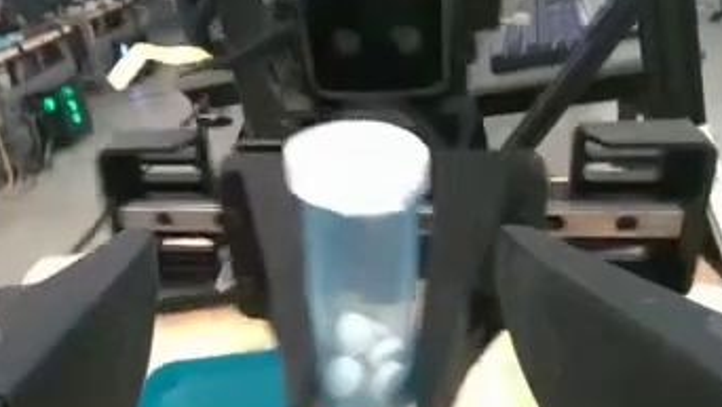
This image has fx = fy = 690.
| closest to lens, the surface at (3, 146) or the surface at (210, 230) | The surface at (210, 230). |
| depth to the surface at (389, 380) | 6.0 inches. |
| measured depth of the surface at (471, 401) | 20.4 inches. |
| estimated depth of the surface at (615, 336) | 3.2 inches. |
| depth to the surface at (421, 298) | 6.5 inches. |
